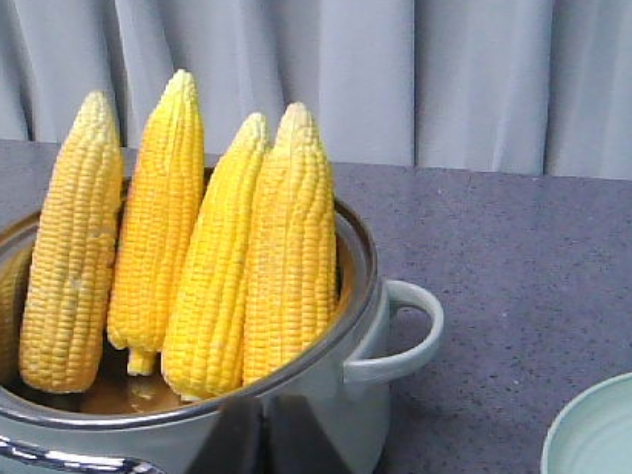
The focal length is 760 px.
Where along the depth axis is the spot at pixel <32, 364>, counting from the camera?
Around 0.432 m.

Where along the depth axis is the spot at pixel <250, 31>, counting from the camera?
Around 0.763 m.

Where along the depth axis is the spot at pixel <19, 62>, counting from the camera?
Around 0.898 m.

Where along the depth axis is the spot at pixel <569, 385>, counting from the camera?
Around 0.513 m.

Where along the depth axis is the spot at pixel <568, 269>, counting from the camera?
Around 0.631 m.

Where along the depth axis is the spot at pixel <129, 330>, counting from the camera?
Around 0.444 m.

